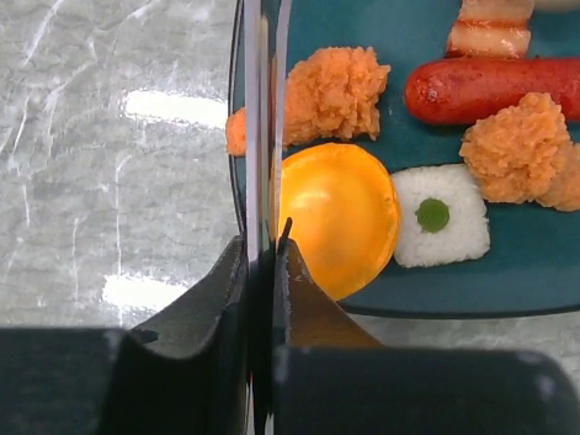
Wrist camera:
Input: What depth does the camera see the surface at (217,93) at, in centimetres? Roughly is fine.
Output: It's 23 centimeters away.
Input: What depth does the camera see the surface at (378,242) at, in centimetres? Roughly is fine.
Output: It's 18 centimeters away.
Input: What depth does the camera see the surface at (294,73) at, in centimetres? Roughly is fine.
Output: It's 19 centimeters away.
Input: What depth does the camera see the surface at (224,38) at, in centimetres? Roughly is fine.
Output: It's 23 centimeters away.
Input: What depth does the camera see the surface at (522,317) at, in centimetres? Roughly is fine.
Output: It's 23 centimeters away.
Input: What depth does the camera see the surface at (482,4) at, in centimetres? Roughly is fine.
Output: It's 20 centimeters away.
Input: From the viewpoint of this shot, is the surface at (410,32) under 36 centimeters away?
Output: yes
